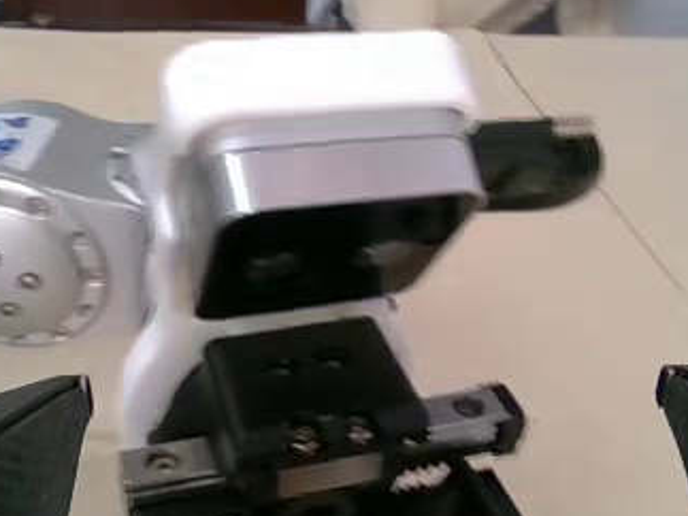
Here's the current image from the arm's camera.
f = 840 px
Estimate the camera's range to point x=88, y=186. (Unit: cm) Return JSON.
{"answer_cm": 19.9}
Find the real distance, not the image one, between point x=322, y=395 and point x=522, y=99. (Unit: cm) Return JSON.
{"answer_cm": 49.2}
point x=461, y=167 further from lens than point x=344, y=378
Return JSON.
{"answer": false}
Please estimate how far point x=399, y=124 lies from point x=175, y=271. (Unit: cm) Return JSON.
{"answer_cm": 5.2}
